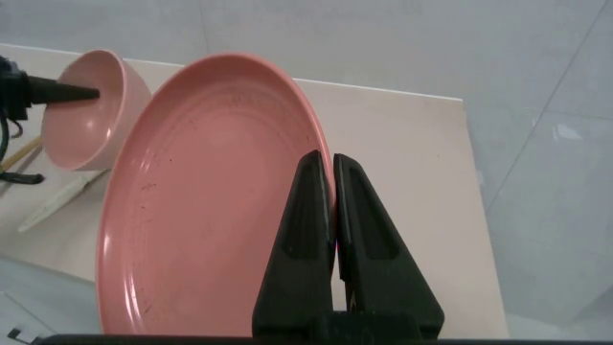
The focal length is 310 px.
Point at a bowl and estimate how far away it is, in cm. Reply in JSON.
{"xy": [88, 126], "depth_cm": 39.8}
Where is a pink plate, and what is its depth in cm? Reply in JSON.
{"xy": [226, 129], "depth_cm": 17.4}
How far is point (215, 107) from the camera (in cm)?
17.7
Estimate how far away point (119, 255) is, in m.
0.188
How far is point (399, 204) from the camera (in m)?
0.477
